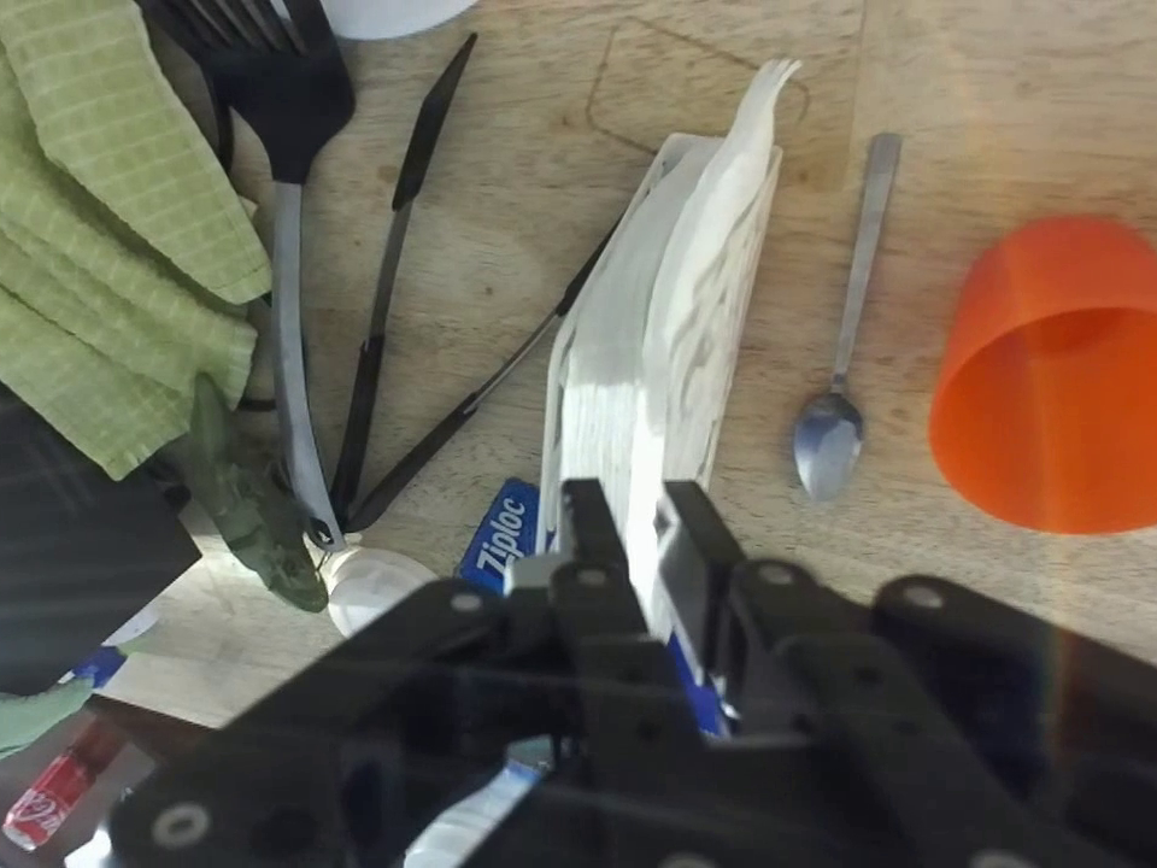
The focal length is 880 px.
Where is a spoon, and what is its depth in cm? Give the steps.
Pixel: (830, 426)
Edge pixels: (813, 498), (901, 146)
Size in the image = √((901 - 813)² + (498 - 146)²) = 363 px
Physical size ≈ 14.5 cm
Distance = focal length · physical size / size in the image = 880 · 14.5 / 363 = 35.2 cm
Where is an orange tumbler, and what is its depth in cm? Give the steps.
Pixel: (1082, 414)
Edge pixels: (1082, 216), (1082, 533)
Size in the image = 533 - 216 = 317 px
Physical size ≈ 10.2 cm
Distance = focal length · physical size / size in the image = 880 · 10.2 / 317 = 28.3 cm
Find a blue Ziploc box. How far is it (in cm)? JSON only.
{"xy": [504, 538], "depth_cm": 42.4}
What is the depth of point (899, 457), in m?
0.367
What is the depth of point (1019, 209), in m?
0.297
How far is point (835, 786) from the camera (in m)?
0.089
